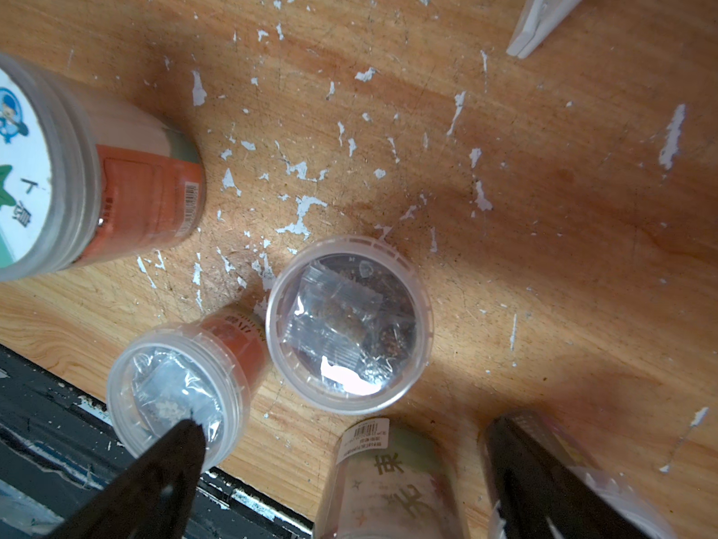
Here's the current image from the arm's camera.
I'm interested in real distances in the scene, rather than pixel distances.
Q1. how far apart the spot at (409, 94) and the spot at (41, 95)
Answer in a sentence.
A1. The spot at (409, 94) and the spot at (41, 95) sit about 15.7 centimetres from each other.

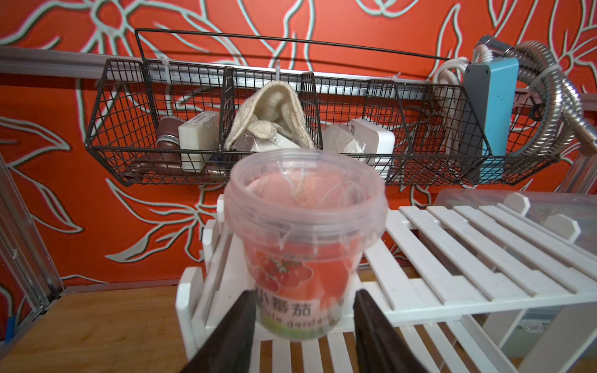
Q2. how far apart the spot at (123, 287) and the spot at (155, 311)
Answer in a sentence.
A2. The spot at (123, 287) and the spot at (155, 311) sit about 12.2 centimetres from each other.

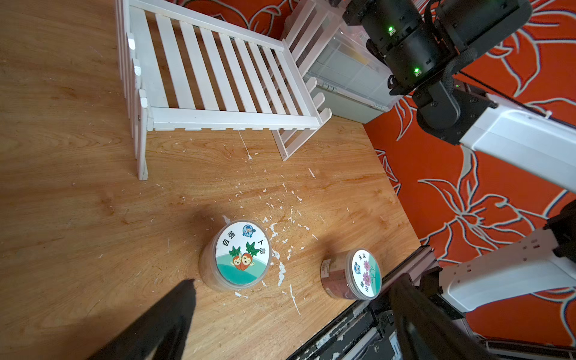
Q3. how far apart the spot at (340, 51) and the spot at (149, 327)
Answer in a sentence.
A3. The spot at (340, 51) and the spot at (149, 327) sit about 54.7 centimetres from each other.

